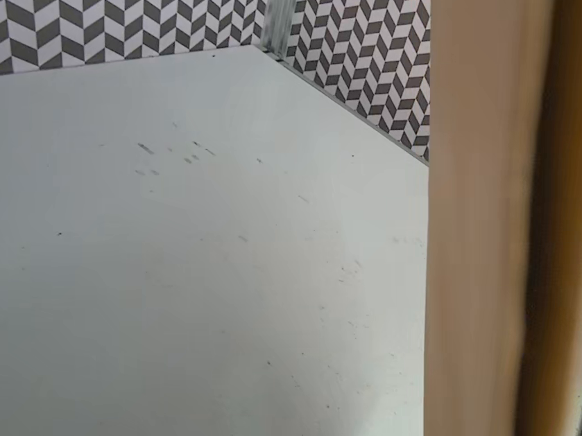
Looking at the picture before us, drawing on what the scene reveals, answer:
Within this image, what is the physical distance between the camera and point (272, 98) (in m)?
0.733

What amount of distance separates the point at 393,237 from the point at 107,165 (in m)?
0.314

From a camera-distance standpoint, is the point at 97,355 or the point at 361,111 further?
the point at 361,111

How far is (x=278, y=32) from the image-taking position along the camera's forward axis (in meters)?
0.847

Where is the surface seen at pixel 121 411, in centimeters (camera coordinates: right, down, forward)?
(-10.7, 12.4, 38.1)

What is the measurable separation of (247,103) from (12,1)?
258mm

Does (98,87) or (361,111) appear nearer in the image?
(98,87)

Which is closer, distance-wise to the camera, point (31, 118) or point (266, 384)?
point (266, 384)

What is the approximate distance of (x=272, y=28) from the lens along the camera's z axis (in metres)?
0.848

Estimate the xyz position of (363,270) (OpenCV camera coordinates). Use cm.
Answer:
(8.4, 5.5, 51.9)

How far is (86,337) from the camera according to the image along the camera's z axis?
417 millimetres

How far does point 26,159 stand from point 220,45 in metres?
0.391

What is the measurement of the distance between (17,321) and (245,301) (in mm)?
157

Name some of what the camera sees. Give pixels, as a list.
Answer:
- bag [499,115]

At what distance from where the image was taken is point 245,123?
670 mm

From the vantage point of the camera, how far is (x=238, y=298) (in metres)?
0.464

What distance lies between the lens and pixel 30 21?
2.080 feet

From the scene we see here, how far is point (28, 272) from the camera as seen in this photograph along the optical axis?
0.450m
